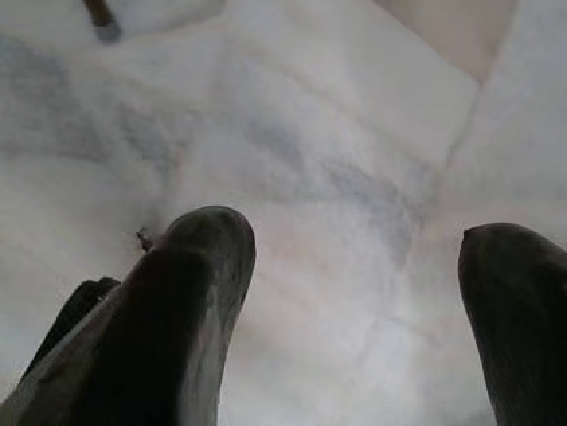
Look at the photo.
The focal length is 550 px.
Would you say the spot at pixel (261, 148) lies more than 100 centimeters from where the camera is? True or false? False
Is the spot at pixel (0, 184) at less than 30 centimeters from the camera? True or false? False
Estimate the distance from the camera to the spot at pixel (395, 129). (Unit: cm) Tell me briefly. About 62.7 centimeters from the camera.
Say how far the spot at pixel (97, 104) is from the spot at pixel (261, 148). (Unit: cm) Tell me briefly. Straight line: 18.4 centimeters.
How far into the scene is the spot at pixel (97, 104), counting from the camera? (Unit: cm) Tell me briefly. Maybe 60.4 centimeters.
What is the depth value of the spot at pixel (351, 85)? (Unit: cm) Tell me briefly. Roughly 61.7 centimeters from the viewpoint.
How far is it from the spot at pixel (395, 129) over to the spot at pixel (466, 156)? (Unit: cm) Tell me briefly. It comes to 9.3 centimeters.
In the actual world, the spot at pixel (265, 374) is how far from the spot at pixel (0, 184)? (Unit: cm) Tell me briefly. I'd say 36.6 centimeters.
